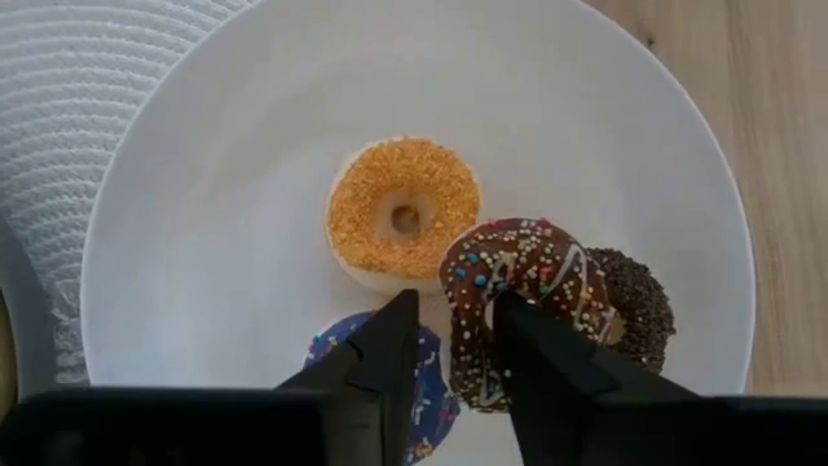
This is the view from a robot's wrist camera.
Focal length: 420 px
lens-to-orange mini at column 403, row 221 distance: 12.5 centimetres
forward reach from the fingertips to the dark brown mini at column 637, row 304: 0.8 centimetres
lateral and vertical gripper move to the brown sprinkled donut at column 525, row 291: right: 1.6 centimetres and up: 0.8 centimetres
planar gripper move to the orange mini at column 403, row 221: left: 1.5 centimetres and up: 1.7 centimetres
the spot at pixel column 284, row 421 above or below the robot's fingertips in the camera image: below
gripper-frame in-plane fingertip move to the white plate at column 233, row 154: left: 7.1 centimetres and up: 3.4 centimetres
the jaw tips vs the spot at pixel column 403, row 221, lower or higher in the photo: lower
